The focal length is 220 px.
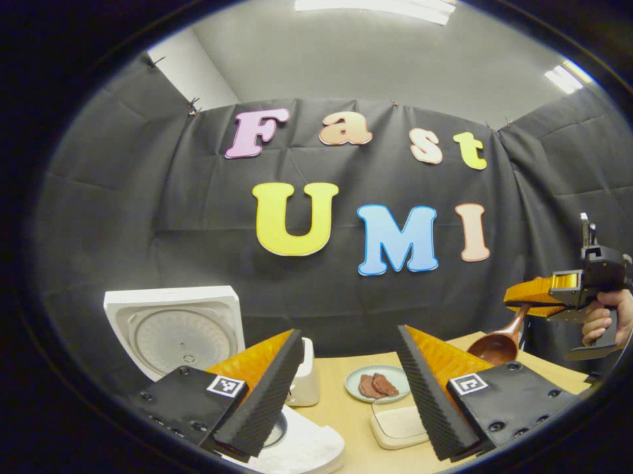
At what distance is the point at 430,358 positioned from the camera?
0.281 ft

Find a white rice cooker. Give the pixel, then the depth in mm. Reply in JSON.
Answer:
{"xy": [177, 327], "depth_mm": 272}

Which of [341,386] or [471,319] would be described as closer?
[341,386]

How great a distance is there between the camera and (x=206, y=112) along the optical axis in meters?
0.956

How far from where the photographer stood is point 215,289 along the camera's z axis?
1.125 ft

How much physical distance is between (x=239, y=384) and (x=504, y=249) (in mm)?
1248

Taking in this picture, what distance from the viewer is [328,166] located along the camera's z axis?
90.1 centimetres

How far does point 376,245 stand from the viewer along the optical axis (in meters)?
0.851

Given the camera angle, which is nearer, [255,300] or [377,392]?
[377,392]

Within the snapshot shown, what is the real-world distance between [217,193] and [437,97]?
251.1cm

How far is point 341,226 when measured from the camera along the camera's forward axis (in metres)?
0.868

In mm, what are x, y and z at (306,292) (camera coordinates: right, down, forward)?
(-47, 261, 844)

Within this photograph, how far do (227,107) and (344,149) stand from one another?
2.625 feet

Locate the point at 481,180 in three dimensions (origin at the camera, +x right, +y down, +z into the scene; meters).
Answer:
(0.877, -0.364, 0.840)

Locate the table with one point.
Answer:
[345, 421]

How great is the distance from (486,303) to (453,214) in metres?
0.575

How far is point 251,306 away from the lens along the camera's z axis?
0.827m

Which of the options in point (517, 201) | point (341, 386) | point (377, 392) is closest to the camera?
point (377, 392)

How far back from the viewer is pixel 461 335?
0.779m
